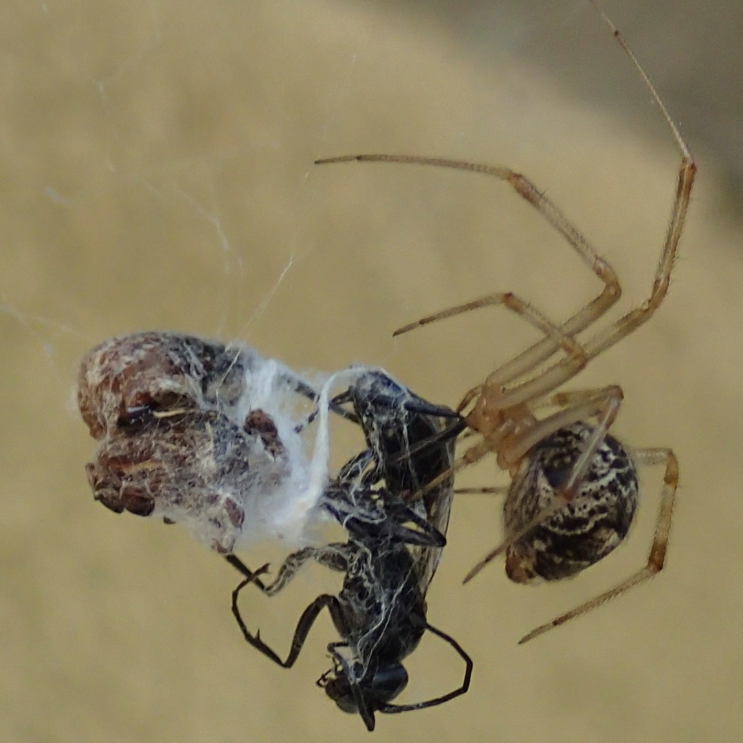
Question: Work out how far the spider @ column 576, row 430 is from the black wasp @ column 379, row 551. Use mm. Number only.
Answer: 6

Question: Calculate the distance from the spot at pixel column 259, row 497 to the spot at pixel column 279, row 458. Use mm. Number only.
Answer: 1

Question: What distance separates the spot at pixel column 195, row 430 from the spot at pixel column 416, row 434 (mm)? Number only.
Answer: 5

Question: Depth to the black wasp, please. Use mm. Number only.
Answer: 27

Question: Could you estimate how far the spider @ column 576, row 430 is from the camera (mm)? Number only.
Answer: 29

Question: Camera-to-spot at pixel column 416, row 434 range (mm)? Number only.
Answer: 27

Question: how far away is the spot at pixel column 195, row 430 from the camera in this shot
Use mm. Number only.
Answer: 25

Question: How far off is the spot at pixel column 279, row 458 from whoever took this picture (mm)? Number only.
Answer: 26

